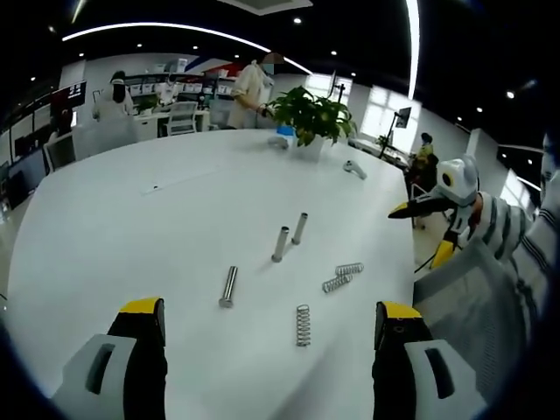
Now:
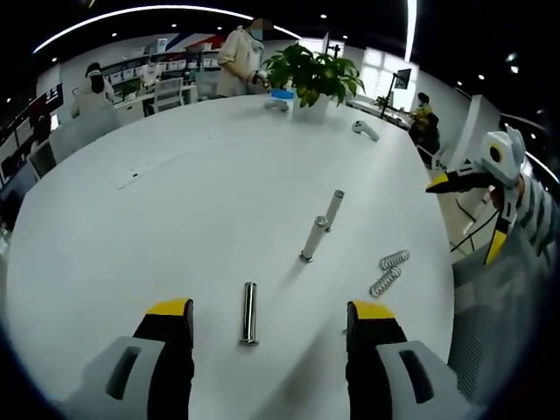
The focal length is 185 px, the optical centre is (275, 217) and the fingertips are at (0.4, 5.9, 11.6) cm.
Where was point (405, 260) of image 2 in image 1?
[360, 271]
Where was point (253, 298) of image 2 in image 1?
[235, 276]
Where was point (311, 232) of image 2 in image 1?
[279, 238]
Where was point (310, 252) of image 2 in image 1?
[278, 254]
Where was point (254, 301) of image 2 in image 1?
[234, 278]
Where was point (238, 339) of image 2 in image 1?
[219, 300]
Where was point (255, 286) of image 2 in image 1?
[237, 269]
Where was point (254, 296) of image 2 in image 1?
[236, 275]
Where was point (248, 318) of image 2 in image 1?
[229, 286]
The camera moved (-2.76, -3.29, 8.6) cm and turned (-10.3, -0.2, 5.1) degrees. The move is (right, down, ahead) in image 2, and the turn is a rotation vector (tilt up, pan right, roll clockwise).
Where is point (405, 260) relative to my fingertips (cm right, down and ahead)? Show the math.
In image 1: (360, 271)
Lens distortion: too large to triangulate
Estimated depth ≈ 20.5 cm
Right of the camera ≈ 18.0 cm
Down from the camera ≈ 5.9 cm
From the fingertips = (right, down, depth) - fingertips = (18.0, 5.9, 20.5) - (0.4, 5.9, 11.6) = (17.6, 0.0, 8.9) cm
Between the fingers? no
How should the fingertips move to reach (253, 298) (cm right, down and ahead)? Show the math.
In image 1: (235, 276)
Lens distortion: small
Without the rotation = (235, 276) rotated by (10.3, 0.2, -5.1) degrees = (241, 244)
Shift in y = 244 - 298 = -54 px
Pixels from centre = 244 - 217 = 27 px
Depth = (focal length × move down - pixels from centre × move ahead) / shift = (185 × (-3.29) - 27 × 8.6) / (-54) = (-608.65 - 232.2) / (-54) = -840.85 / (-54) = 15.6 cm
Right of the camera ≈ -2.0 cm
Down from the camera ≈ 7.4 cm
From the fingertips = (right, down, depth) - fingertips = (-2.0, 7.4, 15.6) - (0.4, 5.9, 11.6) = (-2.4, 1.5, 4.0) cm
Between the fingers? no
